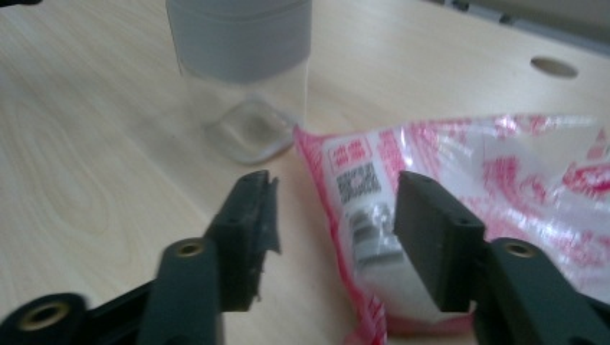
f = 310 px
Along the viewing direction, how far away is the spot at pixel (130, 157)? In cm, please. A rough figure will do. 23 cm
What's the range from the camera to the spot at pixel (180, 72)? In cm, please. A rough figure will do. 31 cm
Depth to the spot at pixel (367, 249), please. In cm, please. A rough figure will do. 14 cm
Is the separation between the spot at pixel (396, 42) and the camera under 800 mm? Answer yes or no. Yes
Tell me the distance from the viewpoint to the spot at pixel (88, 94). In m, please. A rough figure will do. 0.28 m
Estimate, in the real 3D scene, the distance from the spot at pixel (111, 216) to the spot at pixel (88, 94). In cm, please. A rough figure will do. 15 cm
